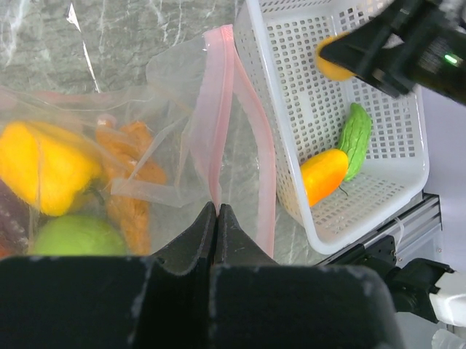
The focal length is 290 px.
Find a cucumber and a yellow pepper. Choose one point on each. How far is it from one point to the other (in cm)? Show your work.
Cucumber: pixel (353, 143), depth ≈ 44.8 cm
Yellow pepper: pixel (49, 163), depth ≈ 24.0 cm
Offset in the image plane ≈ 35.0 cm
Depth offset = 44.8 - 24.0 = 20.8 cm
Straight-line distance = √(offset in the image plane² + depth offset²) = √(35.0² + 20.8²) = 40.7 cm
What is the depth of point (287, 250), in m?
0.463
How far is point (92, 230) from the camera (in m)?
0.264
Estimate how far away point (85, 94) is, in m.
0.306
